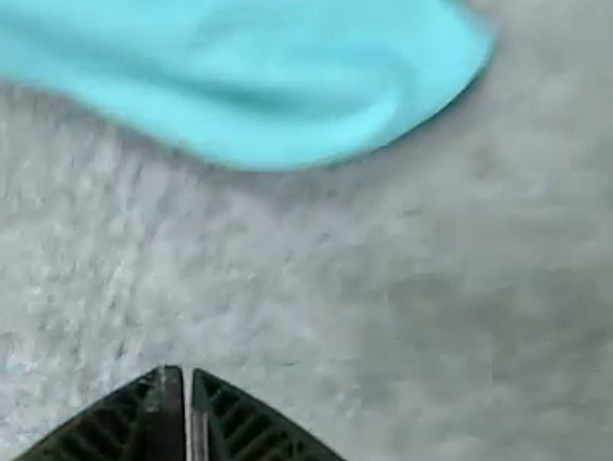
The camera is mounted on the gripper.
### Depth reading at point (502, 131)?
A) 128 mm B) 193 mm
B

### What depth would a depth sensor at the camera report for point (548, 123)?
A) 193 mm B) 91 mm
A

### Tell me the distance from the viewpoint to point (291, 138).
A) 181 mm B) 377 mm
A

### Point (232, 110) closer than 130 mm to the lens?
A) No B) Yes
A

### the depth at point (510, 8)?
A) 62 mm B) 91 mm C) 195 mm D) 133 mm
C

